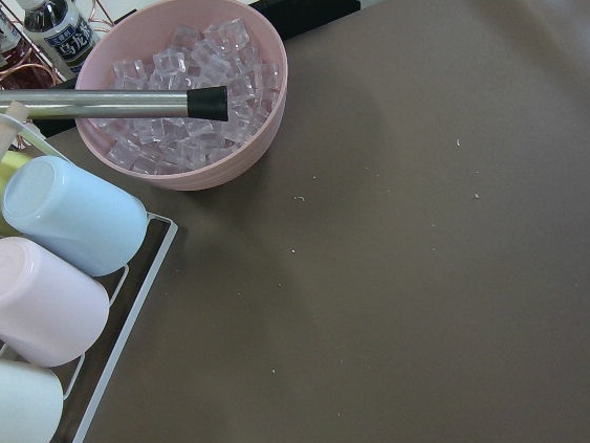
Let me check the distance from the point at (159,422) to the point at (553,202). Measure in centimetres.
Answer:
Between the point at (159,422) and the point at (553,202), the distance is 40.8cm.
Let me check the distance from the point at (298,71) to the point at (464,76). Measure in centimetres.
Answer:
Between the point at (298,71) and the point at (464,76), the distance is 18.0cm.
Let me check the distance from the point at (415,194) to the point at (335,213). Measure in centimetres.
Answer:
Between the point at (415,194) and the point at (335,213), the distance is 7.9cm.
Is the point at (159,422) located more distant from the camera compared to the point at (298,71)? (yes/no)
Answer:
No
More than 90cm between the camera and the point at (415,194)? (yes/no)
Answer:
No
is the camera less than 36cm away from the point at (441,2)
(yes/no)
Answer:
No
please estimate depth for the point at (335,213)
Measure in centimetres.
Answer:
The estimated depth of the point at (335,213) from the camera is 47.8cm.
